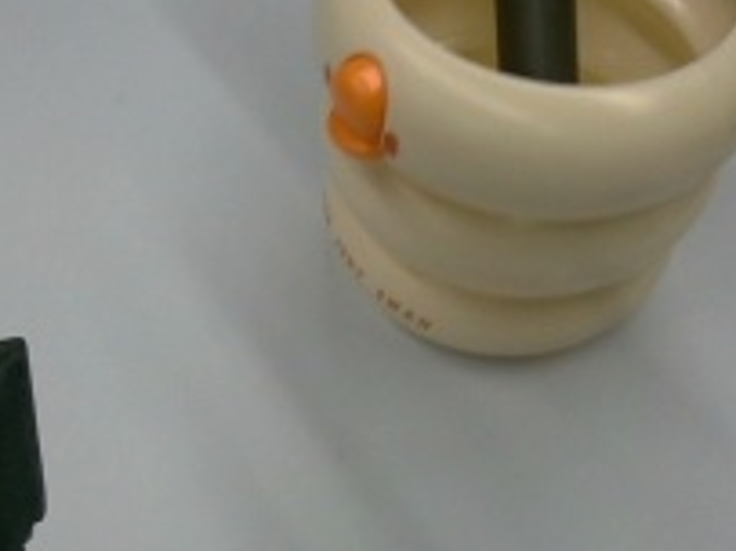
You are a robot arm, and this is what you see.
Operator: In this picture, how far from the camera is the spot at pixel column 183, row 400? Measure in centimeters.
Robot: 22.2 centimetres.
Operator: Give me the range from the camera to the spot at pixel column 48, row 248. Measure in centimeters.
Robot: The spot at pixel column 48, row 248 sits about 24.9 centimetres away.
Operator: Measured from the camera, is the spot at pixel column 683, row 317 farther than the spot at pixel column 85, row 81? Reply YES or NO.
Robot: NO.
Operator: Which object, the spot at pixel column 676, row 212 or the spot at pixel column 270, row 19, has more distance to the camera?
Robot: That's the spot at pixel column 270, row 19.
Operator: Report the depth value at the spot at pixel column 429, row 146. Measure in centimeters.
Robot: Its depth is about 15.6 centimetres.
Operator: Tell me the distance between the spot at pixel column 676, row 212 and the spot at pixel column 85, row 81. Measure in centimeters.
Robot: Straight line: 21.0 centimetres.
